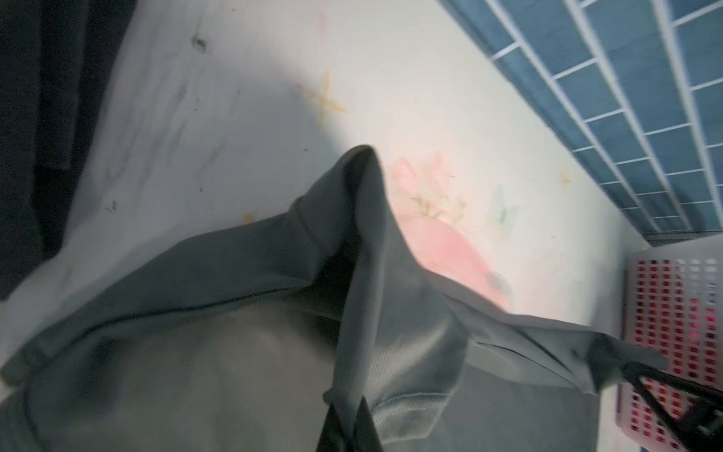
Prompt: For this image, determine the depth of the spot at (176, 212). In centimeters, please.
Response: around 10.9 cm

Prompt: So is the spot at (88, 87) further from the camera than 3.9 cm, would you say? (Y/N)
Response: Y

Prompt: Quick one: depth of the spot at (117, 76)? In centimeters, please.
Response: around 10.2 cm

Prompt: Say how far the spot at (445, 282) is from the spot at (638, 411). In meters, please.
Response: around 0.467 m

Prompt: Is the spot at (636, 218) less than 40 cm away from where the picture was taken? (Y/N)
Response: N

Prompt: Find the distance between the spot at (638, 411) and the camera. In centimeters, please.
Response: around 40.7 cm

